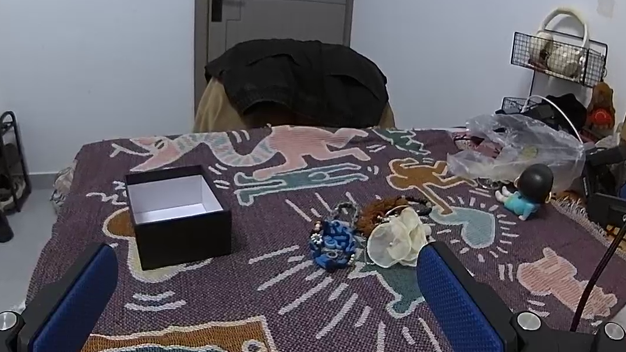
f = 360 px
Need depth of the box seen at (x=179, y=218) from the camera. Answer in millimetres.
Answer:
348
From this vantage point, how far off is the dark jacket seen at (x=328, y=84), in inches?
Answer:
36.4
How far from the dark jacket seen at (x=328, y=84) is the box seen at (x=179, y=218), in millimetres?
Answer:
667
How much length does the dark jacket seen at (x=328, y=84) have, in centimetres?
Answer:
49.6
